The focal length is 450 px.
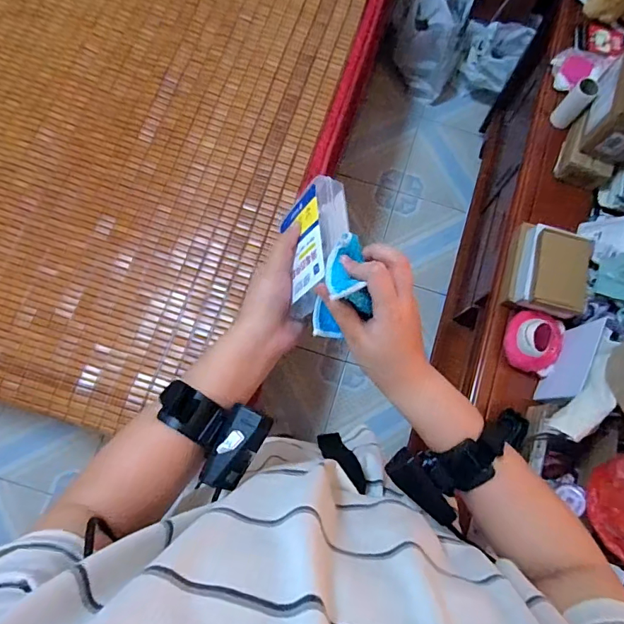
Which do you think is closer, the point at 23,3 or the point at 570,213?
the point at 570,213

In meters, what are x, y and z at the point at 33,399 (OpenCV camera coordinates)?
(-0.513, 0.163, 0.867)

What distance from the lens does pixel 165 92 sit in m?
1.039

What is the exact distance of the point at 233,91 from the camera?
103.7 centimetres

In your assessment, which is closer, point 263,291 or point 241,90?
point 263,291

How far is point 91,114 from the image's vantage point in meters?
1.023

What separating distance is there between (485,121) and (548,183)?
2.506ft

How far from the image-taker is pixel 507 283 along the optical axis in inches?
33.13

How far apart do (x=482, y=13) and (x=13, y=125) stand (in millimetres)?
1529

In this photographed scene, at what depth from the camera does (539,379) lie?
2.646 feet

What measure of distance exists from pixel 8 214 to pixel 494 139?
131.4 cm

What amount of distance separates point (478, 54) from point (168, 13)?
0.969m

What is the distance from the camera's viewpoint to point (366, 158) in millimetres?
1579

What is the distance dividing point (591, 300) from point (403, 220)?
2.727 feet

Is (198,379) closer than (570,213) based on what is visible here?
Yes

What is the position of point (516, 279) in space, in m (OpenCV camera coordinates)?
(0.380, -0.060, 0.813)

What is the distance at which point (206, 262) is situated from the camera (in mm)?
938

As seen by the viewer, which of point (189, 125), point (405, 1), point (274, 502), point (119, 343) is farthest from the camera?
point (405, 1)

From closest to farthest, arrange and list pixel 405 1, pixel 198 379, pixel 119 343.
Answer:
pixel 198 379
pixel 119 343
pixel 405 1

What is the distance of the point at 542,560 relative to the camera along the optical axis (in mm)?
330

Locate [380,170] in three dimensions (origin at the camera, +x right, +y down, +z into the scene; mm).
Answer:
(242, -491, 1566)

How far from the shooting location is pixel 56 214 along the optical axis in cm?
97.0

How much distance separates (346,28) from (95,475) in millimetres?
1105
